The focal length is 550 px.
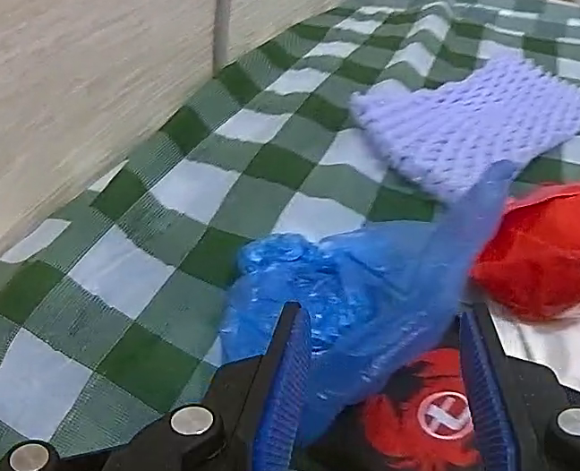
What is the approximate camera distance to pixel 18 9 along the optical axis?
19.5 cm

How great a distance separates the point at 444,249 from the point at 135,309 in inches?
4.44

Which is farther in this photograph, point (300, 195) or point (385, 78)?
point (385, 78)

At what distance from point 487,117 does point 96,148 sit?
0.679 ft

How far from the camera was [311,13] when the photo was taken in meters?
0.427

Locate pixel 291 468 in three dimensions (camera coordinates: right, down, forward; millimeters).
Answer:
(-2, 71, 158)

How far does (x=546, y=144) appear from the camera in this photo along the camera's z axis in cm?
26.8

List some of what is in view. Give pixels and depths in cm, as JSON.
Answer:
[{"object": "crumpled blue plastic bag", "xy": [350, 292], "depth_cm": 16.9}]

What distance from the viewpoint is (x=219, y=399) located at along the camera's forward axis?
0.298ft

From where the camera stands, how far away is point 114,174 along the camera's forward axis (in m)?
0.231

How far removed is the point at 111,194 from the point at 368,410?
0.436ft

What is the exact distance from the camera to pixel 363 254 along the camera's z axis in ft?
0.589

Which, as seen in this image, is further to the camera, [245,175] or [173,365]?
[245,175]

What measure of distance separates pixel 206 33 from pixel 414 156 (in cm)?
15.4

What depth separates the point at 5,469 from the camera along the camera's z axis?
0.071m

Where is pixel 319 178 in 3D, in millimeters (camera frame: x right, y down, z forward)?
(14, -26, 249)

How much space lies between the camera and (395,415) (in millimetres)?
160

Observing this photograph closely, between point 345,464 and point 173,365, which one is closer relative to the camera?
point 345,464
